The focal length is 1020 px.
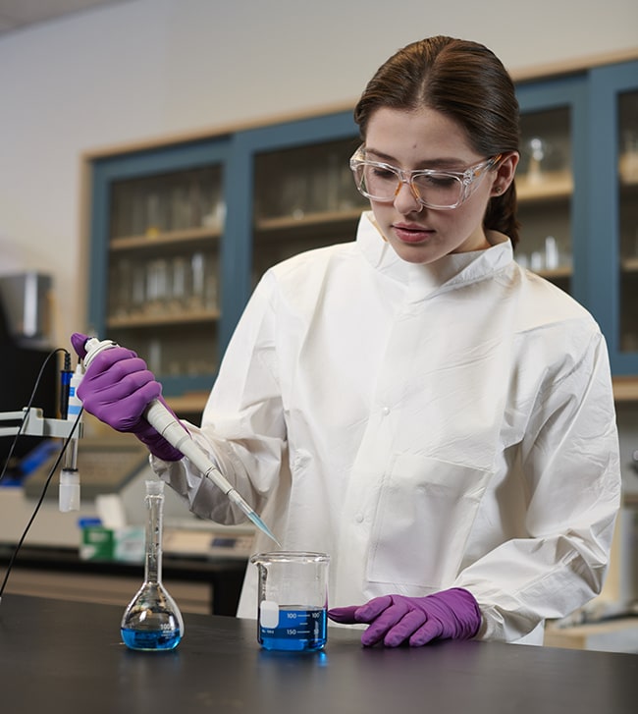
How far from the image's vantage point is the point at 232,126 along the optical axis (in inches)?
139

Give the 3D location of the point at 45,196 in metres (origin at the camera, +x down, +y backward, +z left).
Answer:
(-0.70, -4.45, 1.19)

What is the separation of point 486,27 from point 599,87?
0.68m

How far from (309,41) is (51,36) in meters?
1.33

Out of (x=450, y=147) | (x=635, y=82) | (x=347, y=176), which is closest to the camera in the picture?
(x=450, y=147)

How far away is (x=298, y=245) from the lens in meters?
3.47

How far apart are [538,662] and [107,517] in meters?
2.31

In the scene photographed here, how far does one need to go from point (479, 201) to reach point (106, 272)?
2634 mm

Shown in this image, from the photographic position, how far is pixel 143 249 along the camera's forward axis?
3820 mm

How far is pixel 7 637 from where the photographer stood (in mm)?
1082

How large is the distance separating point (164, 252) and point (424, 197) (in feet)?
8.26

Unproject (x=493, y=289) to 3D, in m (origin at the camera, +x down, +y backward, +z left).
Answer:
(-0.10, -1.55, -0.26)

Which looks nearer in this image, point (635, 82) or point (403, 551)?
point (403, 551)

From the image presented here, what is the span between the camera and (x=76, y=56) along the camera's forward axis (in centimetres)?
439

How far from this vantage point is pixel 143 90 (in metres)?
4.21

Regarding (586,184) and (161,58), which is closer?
(586,184)

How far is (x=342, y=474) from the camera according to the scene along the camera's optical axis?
1.46 metres

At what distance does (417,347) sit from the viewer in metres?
1.51

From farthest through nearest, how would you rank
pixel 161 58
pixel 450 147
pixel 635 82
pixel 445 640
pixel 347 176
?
pixel 161 58 > pixel 347 176 > pixel 635 82 > pixel 450 147 > pixel 445 640

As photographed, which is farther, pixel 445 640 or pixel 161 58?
pixel 161 58

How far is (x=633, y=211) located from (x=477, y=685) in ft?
7.17

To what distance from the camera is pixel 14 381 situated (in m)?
3.87

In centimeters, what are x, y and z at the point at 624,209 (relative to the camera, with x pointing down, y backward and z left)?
(-41, -282, -84)
